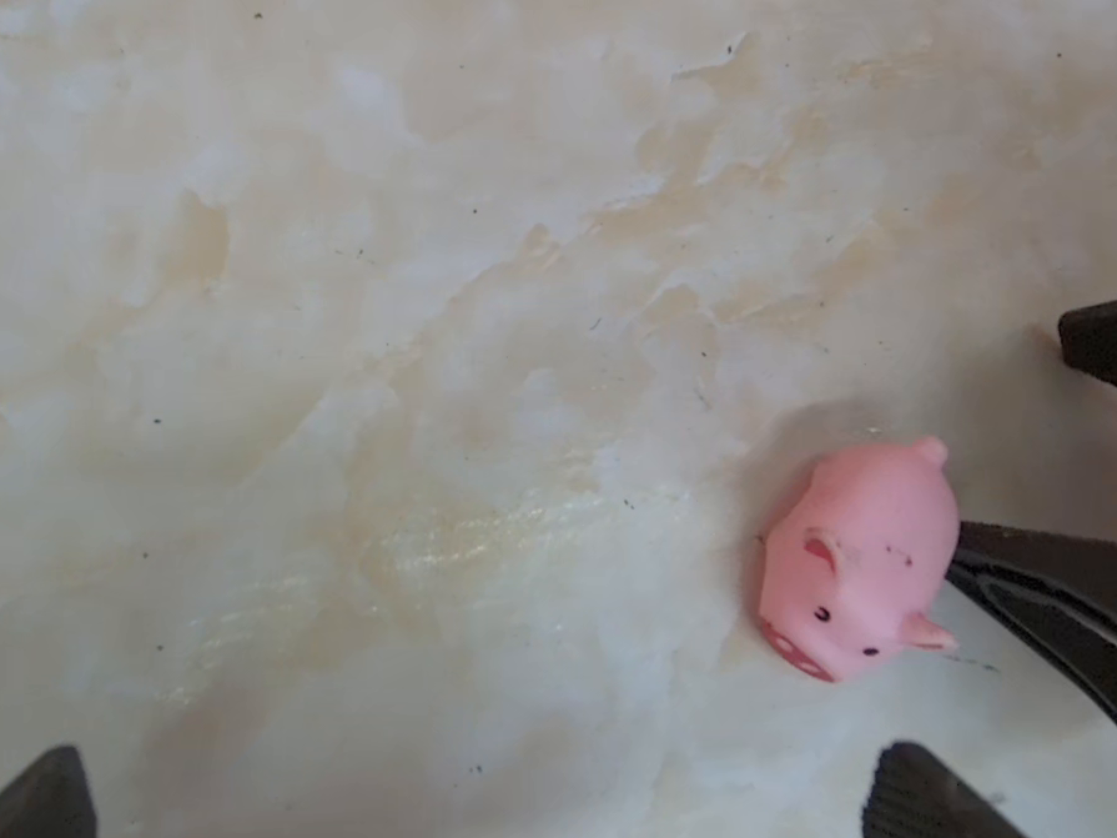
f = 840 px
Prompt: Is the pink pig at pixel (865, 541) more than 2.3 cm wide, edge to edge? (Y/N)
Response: Y

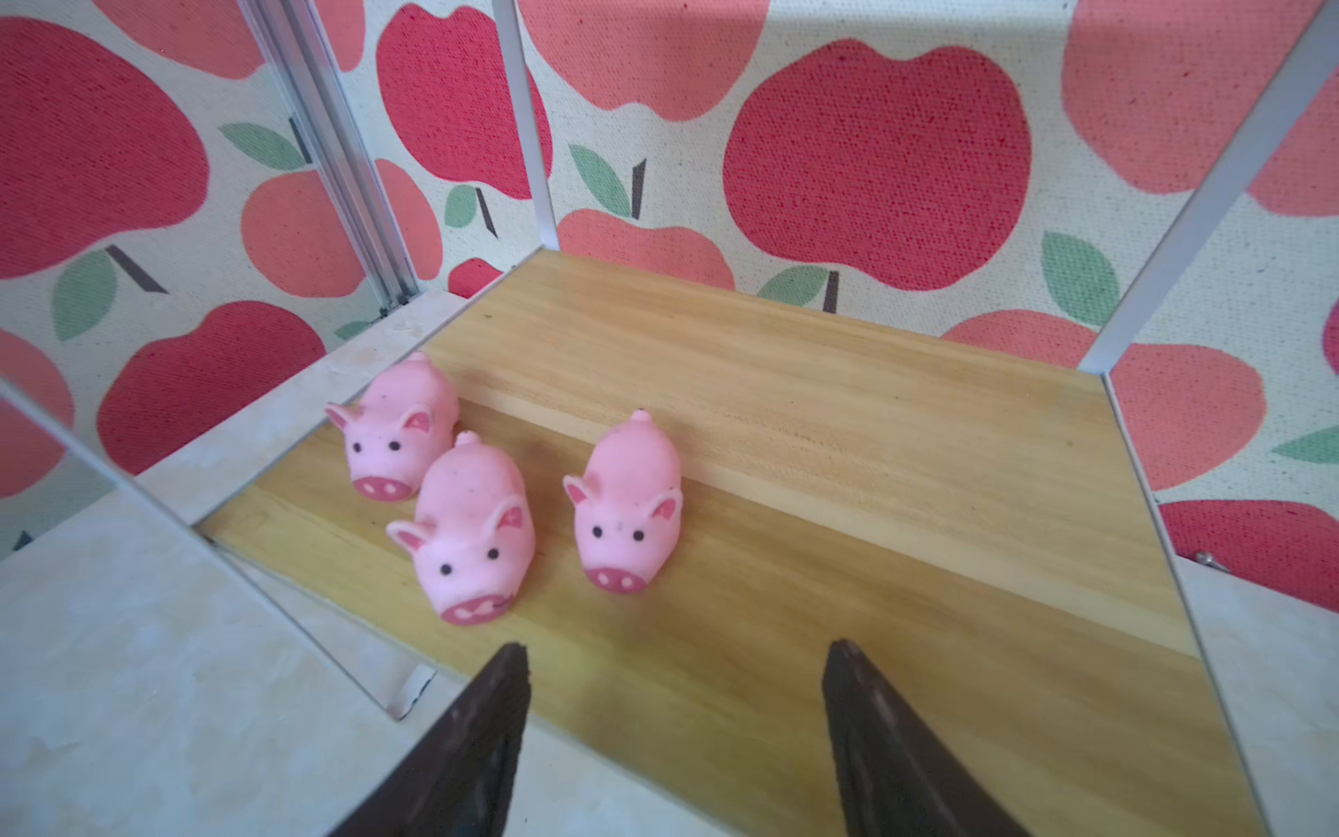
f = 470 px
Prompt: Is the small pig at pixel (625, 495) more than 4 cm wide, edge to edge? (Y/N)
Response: N

